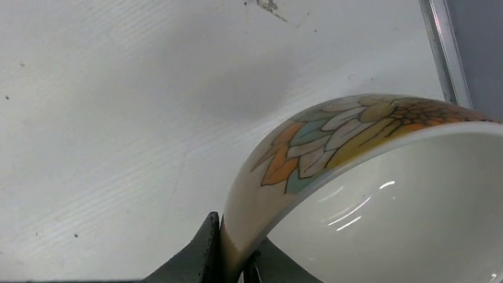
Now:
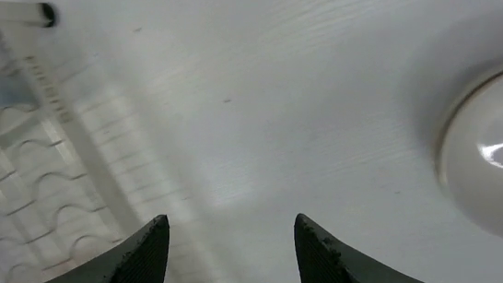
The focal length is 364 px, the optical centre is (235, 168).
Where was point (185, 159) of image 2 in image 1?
out of view
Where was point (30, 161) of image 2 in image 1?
out of view
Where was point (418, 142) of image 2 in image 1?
hidden
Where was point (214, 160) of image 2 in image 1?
out of view
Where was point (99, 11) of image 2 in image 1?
out of view
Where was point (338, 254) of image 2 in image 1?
on the gripper
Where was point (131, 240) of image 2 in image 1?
on the gripper
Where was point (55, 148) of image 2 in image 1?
out of view
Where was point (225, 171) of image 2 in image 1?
out of view
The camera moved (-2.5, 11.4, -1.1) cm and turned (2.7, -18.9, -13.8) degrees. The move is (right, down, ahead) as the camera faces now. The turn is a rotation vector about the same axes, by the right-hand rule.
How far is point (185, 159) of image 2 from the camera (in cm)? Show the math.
Same point in image 1: out of view, so can't triangulate
Depth by eye ≈ 36.5 cm
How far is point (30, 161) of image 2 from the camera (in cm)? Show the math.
Same point in image 1: out of view, so can't triangulate
Depth by eye ≈ 42.4 cm
